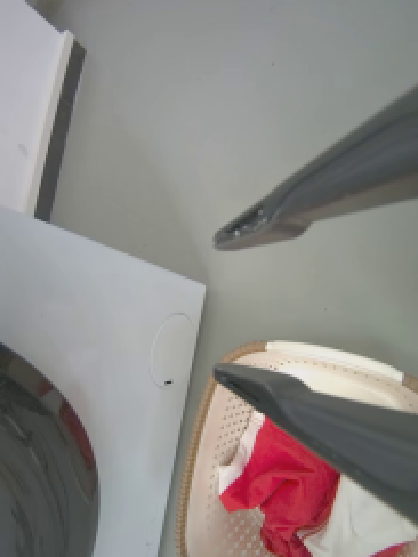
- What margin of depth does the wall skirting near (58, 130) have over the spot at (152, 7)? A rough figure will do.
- 4 in
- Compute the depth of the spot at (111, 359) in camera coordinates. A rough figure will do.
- 13 in
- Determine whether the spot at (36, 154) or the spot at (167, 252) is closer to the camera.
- the spot at (167, 252)
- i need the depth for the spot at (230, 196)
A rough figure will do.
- 21 in
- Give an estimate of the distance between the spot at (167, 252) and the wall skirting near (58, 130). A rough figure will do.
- 23 in
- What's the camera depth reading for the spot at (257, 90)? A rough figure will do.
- 21 in
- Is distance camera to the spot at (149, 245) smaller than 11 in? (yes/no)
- no
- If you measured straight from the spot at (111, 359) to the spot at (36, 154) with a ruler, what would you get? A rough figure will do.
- 29 in
